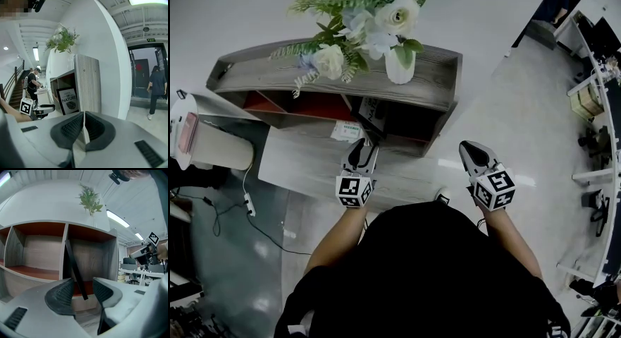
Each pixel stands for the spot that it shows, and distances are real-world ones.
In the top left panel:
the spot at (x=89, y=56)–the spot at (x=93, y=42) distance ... 7.7 cm.
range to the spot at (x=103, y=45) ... 20.1 cm.
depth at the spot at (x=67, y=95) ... 39.4 cm.
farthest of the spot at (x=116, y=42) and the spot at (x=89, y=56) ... The spot at (x=89, y=56).
